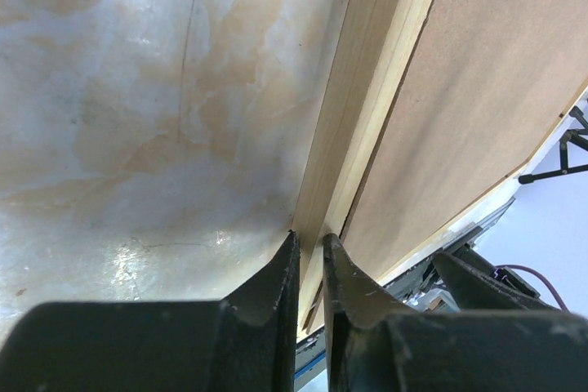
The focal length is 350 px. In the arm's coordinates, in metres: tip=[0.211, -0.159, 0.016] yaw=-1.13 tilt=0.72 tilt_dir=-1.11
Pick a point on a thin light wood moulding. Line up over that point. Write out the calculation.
Thin light wood moulding: pixel (360, 122)
Going straight down, the gripper lands at: (296, 227)
Gap right in the picture ~ 0.017 m
Gap up in the picture ~ 0.056 m
Picture right, in the arm's axes = (cos(yaw), sin(yaw)) = (cos(-1.13), sin(-1.13)) = (0.427, -0.904)
Picture up, in the arm's axes = (-sin(yaw), cos(yaw)) = (0.904, 0.427)
Move = gap right * picture right + gap up * picture up = 0.017 * (0.427, -0.904) + 0.056 * (0.904, 0.427) = (0.058, 0.009) m
Target = tip + move = (0.211, -0.159) + (0.058, 0.009) = (0.269, -0.150) m
Length of the move = sqrt(0.058**2 + 0.009**2) = 0.059 m
Already lined up (within 0.02 m)? 0.059 >= 0.02, so no
